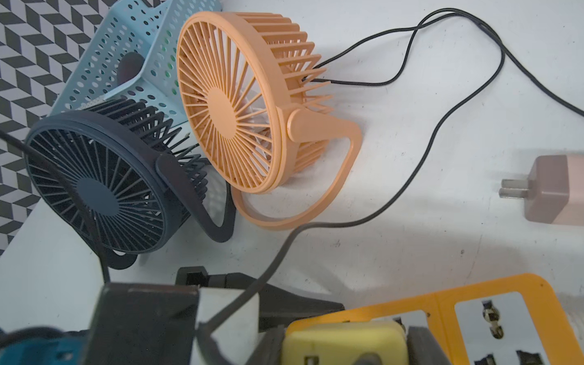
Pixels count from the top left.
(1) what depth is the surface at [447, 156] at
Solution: 20cm
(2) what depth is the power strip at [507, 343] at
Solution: 12cm
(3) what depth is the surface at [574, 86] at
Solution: 18cm
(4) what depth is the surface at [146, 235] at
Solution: 26cm
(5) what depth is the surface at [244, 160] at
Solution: 22cm
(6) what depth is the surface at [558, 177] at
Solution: 14cm
